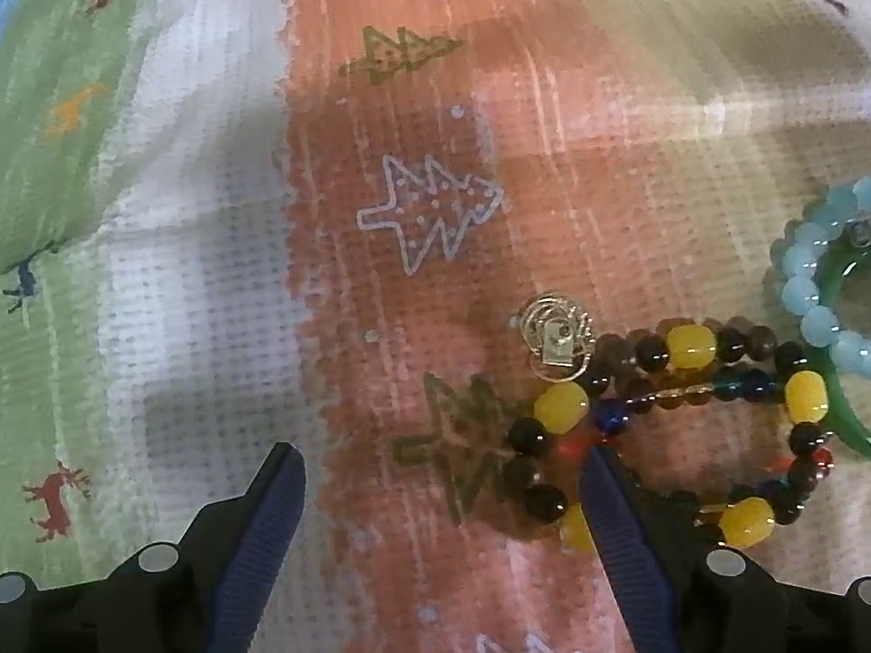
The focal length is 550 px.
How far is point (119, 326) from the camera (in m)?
0.149
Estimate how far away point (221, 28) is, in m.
0.186
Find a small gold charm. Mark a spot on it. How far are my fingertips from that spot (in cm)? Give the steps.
Where the fingertips would meet: pixel (440, 461), depth ≈ 13.1 cm
Small gold charm: pixel (557, 331), depth ≈ 14.4 cm
Ahead = object depth − fingertip depth = 14.4 − 13.1 = 1.3 cm
Right of the fingertips ≈ 3.1 cm
Down from the fingertips ≈ -3.1 cm
Total distance = √(ahead² + right² + down²) = √(1.3² + 3.1² + (-3.1)²) = 4.6 cm
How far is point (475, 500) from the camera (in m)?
0.131
